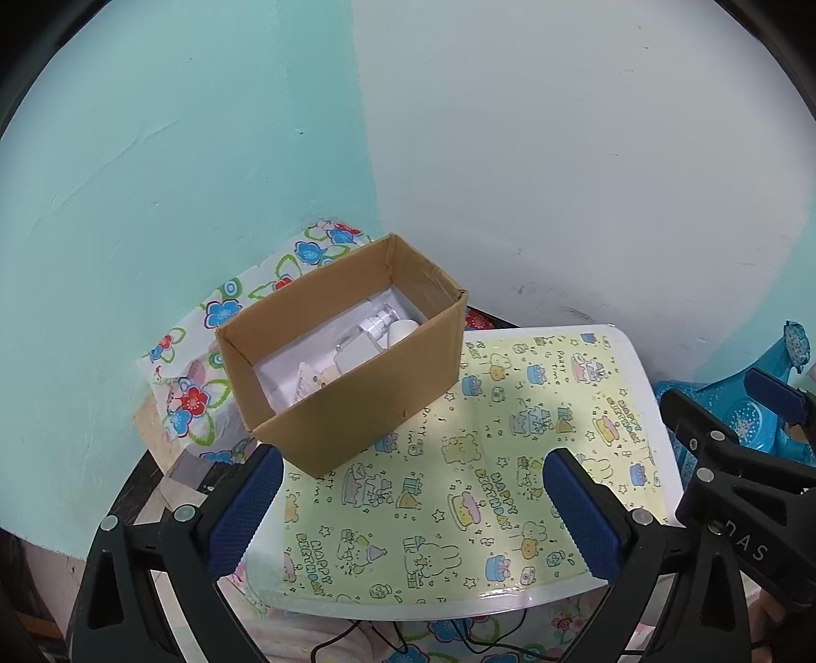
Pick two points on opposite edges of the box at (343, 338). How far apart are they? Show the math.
Actual span ≈ 20.6 cm
Opposite edges: (307, 274), (395, 427)
Apparent span = √((395 − 307)² + (427 − 274)²) = 177 px
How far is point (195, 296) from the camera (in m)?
0.52
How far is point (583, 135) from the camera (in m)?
0.31
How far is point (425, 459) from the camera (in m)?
0.36
